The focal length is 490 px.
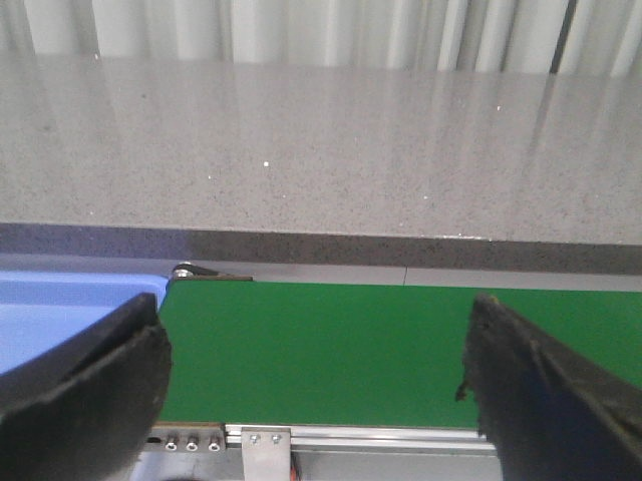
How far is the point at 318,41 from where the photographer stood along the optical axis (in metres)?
1.06

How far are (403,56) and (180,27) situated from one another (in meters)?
0.47

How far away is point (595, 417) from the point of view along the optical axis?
69 millimetres

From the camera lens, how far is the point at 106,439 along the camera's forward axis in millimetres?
82

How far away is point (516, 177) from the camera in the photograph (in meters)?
0.61

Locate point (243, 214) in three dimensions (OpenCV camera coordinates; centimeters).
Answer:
(-8.3, -0.3, 51.7)

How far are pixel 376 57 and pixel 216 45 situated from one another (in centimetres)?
35.1

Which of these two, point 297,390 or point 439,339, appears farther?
point 439,339

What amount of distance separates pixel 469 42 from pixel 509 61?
0.331 ft

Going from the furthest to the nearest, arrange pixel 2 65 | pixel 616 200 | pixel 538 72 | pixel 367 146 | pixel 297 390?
pixel 538 72, pixel 2 65, pixel 367 146, pixel 616 200, pixel 297 390

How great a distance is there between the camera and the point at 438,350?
0.40m

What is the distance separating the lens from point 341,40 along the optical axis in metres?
1.05

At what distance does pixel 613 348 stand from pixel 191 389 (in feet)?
1.10

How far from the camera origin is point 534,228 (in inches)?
20.13

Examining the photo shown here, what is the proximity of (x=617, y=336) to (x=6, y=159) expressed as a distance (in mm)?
686

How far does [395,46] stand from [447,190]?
56.6 centimetres

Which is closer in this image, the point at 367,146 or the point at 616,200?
the point at 616,200

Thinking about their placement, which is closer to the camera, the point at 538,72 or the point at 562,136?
the point at 562,136

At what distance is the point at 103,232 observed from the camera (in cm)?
49.7

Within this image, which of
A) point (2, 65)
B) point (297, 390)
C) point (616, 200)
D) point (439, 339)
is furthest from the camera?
point (2, 65)

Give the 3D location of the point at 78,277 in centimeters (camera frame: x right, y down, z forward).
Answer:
(-25.7, 6.2, 52.5)

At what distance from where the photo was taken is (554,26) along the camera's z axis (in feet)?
3.35

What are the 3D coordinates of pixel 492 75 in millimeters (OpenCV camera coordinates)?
(356, -299, 1036)
